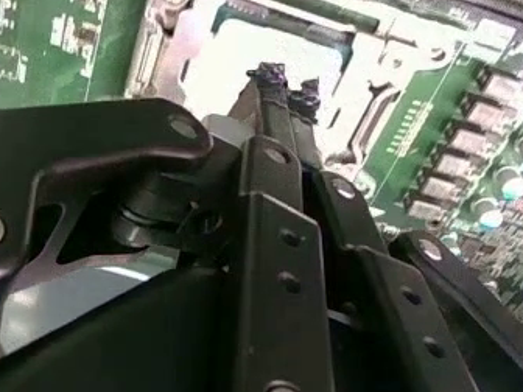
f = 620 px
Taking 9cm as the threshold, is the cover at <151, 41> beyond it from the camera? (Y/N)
Y
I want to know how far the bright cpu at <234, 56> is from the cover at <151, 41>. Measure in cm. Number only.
2.5
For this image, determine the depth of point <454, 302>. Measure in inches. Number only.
4.3
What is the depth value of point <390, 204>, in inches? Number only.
9.0
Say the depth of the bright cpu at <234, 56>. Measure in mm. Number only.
184
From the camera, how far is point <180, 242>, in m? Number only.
0.109
